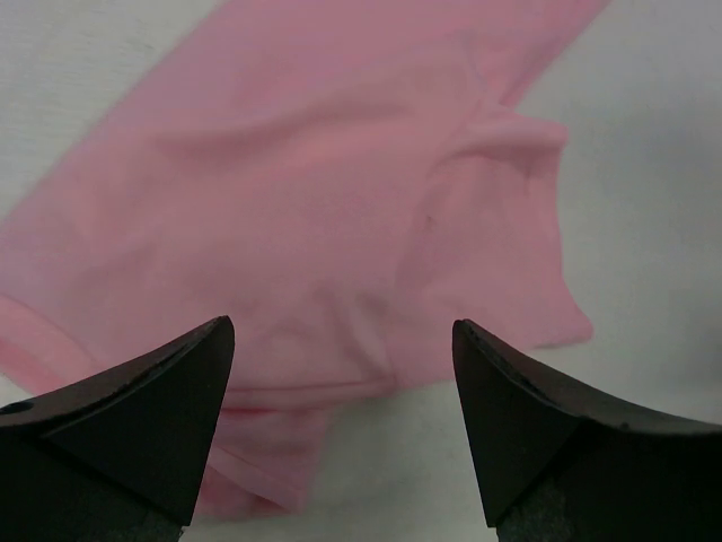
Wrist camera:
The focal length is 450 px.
The scene depth at the spot at pixel <98, 119> is 21.1 centimetres.
The scene depth at the spot at pixel <315, 508> is 20.7 centimetres.
The scene depth at the spot at pixel <55, 490> is 6.3 centimetres.
The scene depth at the spot at pixel <91, 101> is 21.3 centimetres.
The scene depth at the spot at pixel <382, 86> is 26.5 centimetres.
The scene depth at the spot at pixel <654, 443> is 4.8 centimetres.
A string stretched from the spot at pixel <654, 443> to the spot at pixel <315, 508> would measure 19.0 centimetres.
Taking depth into account, the spot at pixel <91, 101> and the spot at pixel <382, 86> are 15.6 centimetres apart.
